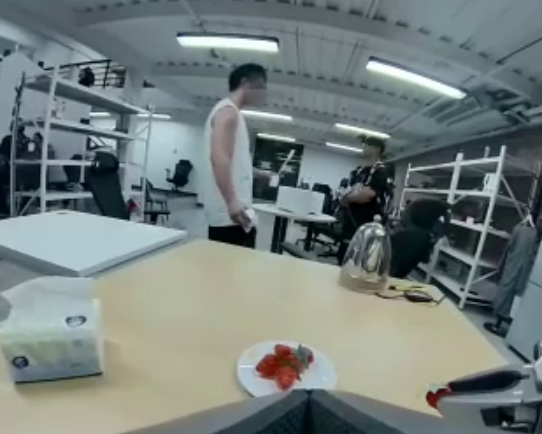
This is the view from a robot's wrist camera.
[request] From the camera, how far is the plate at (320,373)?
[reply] The plate at (320,373) is at a depth of 35.0 centimetres.
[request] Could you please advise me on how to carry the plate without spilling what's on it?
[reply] Keep it level and move slowly.
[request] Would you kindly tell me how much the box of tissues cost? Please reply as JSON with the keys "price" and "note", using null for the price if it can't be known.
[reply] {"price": null, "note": "I can't tell the price of the tissue box from the photo."}
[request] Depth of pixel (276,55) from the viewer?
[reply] As far as I can tell, pixel (276,55) is 356.7 centimetres from the camera.
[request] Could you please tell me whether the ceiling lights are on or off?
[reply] The ceiling lights are on.
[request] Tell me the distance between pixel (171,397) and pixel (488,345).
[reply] Measured point to point, pixel (171,397) and pixel (488,345) are 69.8 centimetres apart.
